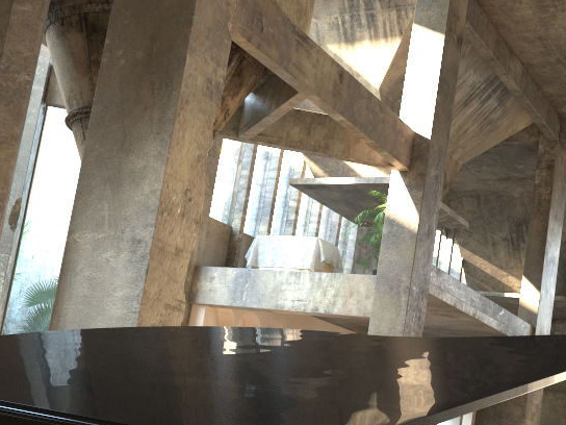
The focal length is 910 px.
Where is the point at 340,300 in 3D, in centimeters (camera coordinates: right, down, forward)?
(97, 148, 1534)

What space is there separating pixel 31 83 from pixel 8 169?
93cm

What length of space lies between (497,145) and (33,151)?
1223 cm

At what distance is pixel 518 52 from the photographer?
61.2 feet

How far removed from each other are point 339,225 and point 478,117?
4017 millimetres

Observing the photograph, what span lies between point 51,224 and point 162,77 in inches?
1928

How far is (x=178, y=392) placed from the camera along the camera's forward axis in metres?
1.19

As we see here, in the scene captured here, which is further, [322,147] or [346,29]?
[346,29]

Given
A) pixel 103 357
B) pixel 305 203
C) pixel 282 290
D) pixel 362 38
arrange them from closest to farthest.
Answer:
pixel 103 357 → pixel 282 290 → pixel 362 38 → pixel 305 203

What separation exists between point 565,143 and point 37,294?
39.1 m

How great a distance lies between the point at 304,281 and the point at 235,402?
48.3 ft

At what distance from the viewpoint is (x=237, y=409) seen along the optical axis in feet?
3.50

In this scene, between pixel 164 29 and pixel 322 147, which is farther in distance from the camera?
pixel 322 147

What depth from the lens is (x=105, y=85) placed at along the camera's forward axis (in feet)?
29.7

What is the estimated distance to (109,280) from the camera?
833cm

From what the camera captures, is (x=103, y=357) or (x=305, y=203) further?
(x=305, y=203)

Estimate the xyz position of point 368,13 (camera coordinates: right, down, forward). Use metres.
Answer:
(1.55, -3.61, 17.07)

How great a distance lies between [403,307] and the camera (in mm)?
14284

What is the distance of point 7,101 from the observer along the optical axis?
8736 millimetres

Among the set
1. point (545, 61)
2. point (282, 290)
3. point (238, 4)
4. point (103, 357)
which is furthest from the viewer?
point (545, 61)

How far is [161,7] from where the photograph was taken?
894cm

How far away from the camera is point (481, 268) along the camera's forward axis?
2819 cm

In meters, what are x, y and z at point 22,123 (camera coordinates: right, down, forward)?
(-2.49, -0.85, 8.78)
